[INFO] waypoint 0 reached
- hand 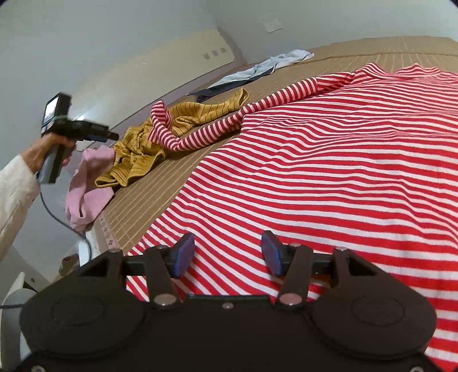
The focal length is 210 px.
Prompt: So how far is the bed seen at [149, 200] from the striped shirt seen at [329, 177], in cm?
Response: about 26.0 centimetres

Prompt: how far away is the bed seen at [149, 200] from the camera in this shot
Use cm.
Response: about 32.2 centimetres

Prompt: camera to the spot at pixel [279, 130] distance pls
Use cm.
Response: about 25.8 centimetres

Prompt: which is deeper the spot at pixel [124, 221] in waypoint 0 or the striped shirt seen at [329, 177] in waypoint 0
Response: the spot at pixel [124, 221] in waypoint 0

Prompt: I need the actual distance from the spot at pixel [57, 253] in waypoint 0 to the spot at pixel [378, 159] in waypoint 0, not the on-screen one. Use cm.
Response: about 189.8 centimetres

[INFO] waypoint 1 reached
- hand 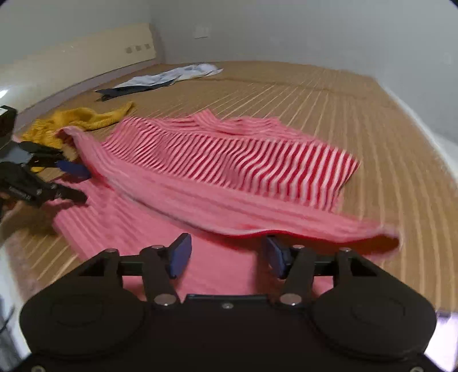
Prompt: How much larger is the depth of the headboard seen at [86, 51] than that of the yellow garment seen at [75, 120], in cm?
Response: about 71.4 centimetres

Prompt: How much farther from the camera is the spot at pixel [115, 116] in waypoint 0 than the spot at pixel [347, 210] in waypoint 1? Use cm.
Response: 118.7 centimetres

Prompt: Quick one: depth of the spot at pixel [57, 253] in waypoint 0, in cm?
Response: about 127.0 centimetres

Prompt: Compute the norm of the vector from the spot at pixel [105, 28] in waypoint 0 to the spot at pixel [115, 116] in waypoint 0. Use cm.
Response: about 85.8 centimetres

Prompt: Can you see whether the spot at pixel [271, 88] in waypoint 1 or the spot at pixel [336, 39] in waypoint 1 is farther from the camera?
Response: the spot at pixel [336, 39] in waypoint 1

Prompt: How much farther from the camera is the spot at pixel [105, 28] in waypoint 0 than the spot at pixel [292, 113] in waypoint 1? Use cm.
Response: 78.2 centimetres

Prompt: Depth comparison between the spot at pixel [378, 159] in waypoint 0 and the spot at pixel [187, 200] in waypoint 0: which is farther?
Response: the spot at pixel [187, 200] in waypoint 0

